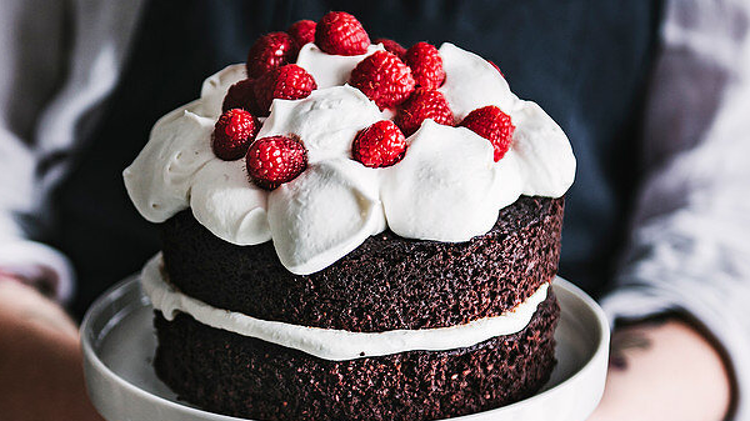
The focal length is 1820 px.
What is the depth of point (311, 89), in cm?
74.6
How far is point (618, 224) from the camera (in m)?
1.053
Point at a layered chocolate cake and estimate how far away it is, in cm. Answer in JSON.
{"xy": [353, 232], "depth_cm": 70.8}
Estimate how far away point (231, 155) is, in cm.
73.7
